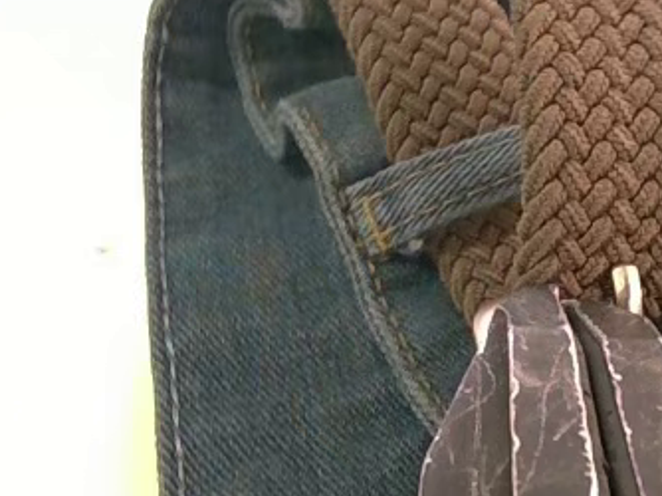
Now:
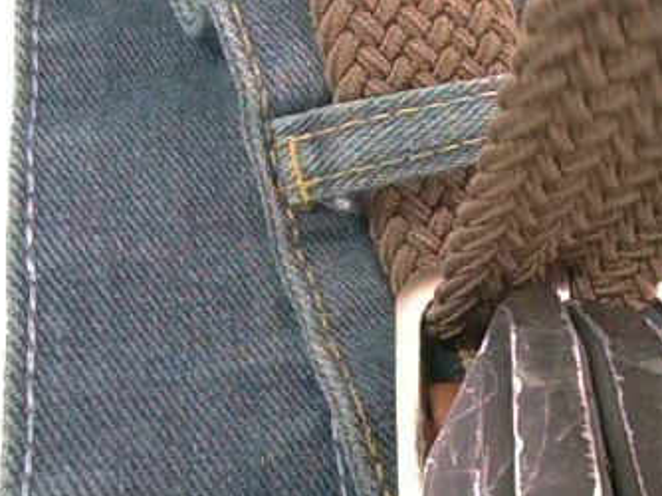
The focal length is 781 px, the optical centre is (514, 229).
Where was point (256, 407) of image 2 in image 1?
[368, 433]
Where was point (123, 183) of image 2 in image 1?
[237, 270]
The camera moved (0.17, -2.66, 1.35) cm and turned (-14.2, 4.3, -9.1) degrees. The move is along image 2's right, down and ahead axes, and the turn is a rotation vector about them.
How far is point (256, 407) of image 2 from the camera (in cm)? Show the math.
Same point in image 1: (368, 433)
Lens distortion: small
With the camera's turn undone = (368, 433) rotated by (14.2, -4.3, 9.1) degrees = (296, 208)
Shift in y = 208 - 407 = -199 px
Pixels from centre = 208 - 229 = -21 px
Depth = (focal length * move down - pixels from centre * move ahead) / shift = (781 * (-2.66) - (-21) * 1.35) / (-199) = (-2077.46 - (-28.35)) / (-199) = -2049.11 / (-199) = 10.3 cm
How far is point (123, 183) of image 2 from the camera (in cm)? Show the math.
Same point in image 1: (237, 270)
Lens distortion: small
With the camera's turn undone = (237, 270) rotated by (14.2, -4.3, 9.1) degrees = (174, 21)
Shift in y = 21 - 183 = -162 px
Pixels from centre = 21 - 229 = -208 px
Depth = (focal length * move down - pixels from centre * move ahead) / shift = (781 * (-2.66) - (-208) * 1.35) / (-162) = (-2077.46 - (-280.8)) / (-162) = -1796.66 / (-162) = 11.1 cm
